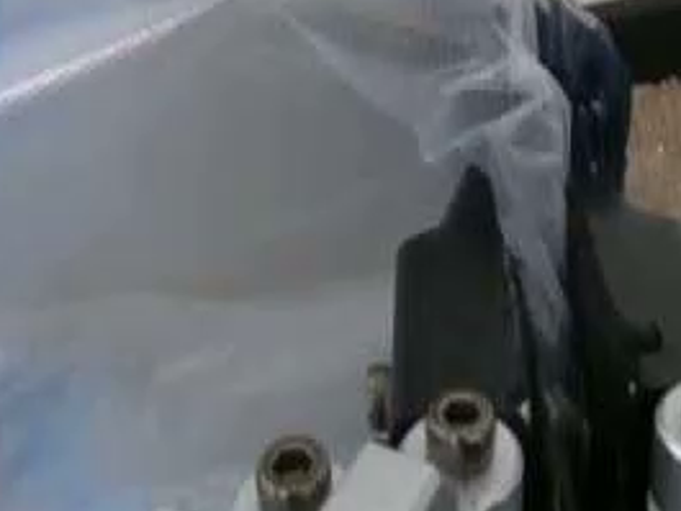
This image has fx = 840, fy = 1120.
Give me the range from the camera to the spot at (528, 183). about 117 mm
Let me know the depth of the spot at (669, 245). about 108 mm
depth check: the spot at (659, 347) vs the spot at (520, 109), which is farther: the spot at (520, 109)
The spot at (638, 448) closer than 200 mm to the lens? yep
